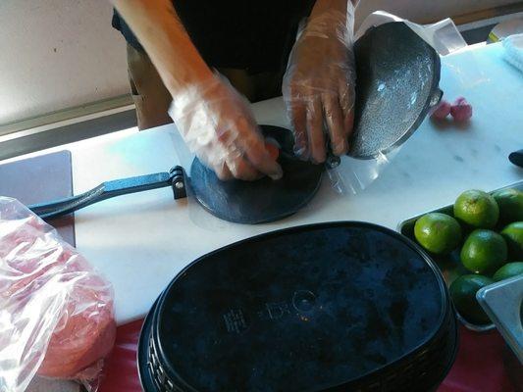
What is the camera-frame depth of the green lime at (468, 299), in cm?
53.6
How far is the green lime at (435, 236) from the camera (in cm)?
58.5
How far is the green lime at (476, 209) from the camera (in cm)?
60.0
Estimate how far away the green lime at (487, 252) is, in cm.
55.9
